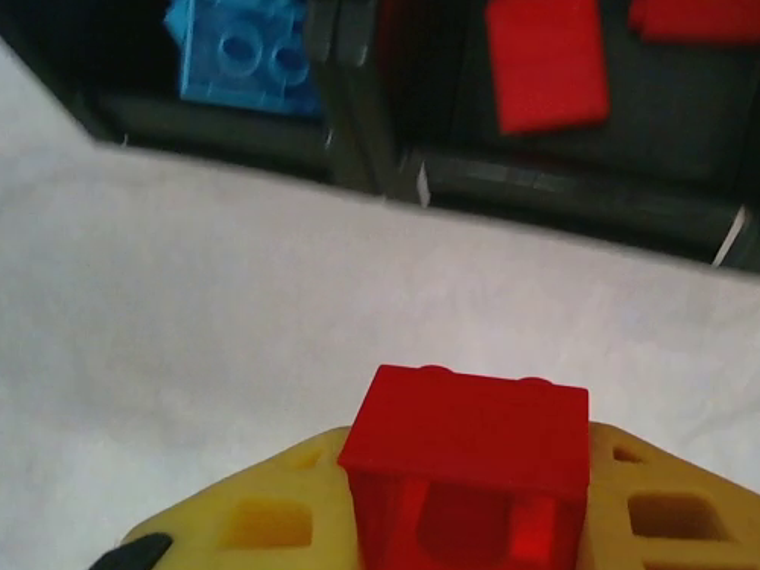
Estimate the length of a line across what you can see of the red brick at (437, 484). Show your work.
True span ≈ 2.9 cm
Edge pixels: (350, 484), (589, 484)
Span in pixels = 589 - 350 = 239 px
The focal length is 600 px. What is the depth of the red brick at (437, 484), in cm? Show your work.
Distance = focal length · true span / span in pixels = 600 · 2.9 / 239 = 7.3 cm
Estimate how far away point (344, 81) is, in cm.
15.1
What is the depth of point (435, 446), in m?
0.077
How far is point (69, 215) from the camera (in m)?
0.271
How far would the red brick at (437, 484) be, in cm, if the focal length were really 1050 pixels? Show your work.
Distance = focal length · true span / span in pixels = 1050 · 2.9 / 239 = 12.7 cm
